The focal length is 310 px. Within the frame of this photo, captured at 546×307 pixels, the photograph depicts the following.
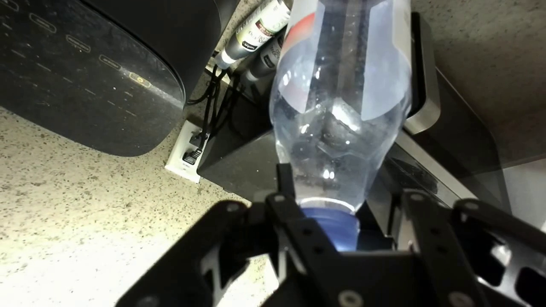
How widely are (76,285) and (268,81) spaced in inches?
18.44

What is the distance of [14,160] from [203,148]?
278mm

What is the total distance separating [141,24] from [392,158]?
1.058 feet

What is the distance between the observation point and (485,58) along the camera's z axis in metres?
0.570

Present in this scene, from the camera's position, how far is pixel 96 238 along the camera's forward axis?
0.472m

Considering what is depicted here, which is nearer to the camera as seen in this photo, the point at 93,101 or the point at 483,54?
the point at 93,101

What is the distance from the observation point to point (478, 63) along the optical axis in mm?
580

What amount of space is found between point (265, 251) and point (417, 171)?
345 mm

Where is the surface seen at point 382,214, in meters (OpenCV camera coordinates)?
(0.050, 0.028, 0.147)

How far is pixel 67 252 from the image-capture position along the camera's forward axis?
44.5cm

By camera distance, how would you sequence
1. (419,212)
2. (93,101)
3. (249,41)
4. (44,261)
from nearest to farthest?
(419,212)
(93,101)
(44,261)
(249,41)

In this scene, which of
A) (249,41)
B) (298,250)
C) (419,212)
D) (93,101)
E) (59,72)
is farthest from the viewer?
(249,41)

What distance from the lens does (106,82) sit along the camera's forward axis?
1.151 feet

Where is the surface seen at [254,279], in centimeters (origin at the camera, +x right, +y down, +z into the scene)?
(-4.2, 25.2, 62.6)

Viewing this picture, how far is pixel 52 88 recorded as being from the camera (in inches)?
14.73

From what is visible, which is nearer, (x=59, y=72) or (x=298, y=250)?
(x=298, y=250)

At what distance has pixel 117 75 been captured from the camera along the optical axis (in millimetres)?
339

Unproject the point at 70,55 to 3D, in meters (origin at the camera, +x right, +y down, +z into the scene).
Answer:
(-0.213, -0.103, 0.326)

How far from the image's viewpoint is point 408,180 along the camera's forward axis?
0.429 meters

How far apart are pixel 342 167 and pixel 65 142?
1.615ft

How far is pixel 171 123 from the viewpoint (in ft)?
1.291

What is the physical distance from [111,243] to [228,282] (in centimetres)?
44.8
